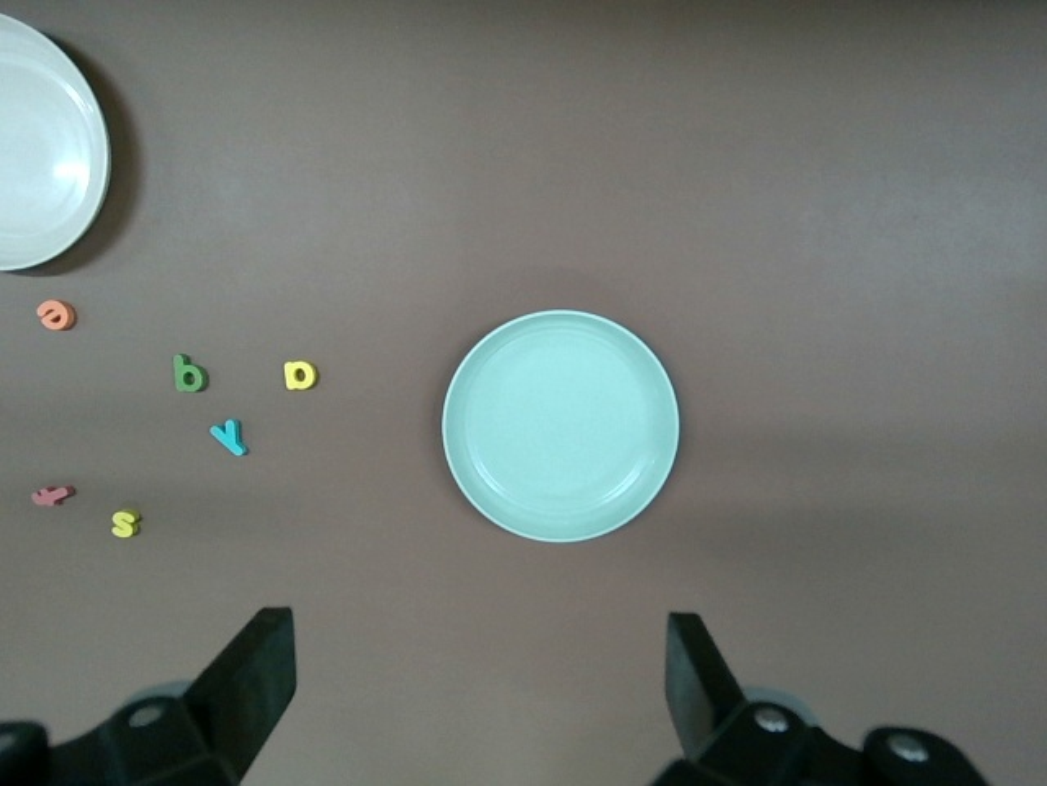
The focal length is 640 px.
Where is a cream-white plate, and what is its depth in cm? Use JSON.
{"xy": [53, 123], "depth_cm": 51.8}
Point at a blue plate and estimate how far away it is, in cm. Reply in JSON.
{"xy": [561, 416], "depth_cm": 55.0}
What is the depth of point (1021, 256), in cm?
52.6
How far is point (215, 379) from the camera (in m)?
0.56
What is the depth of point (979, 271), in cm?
52.8
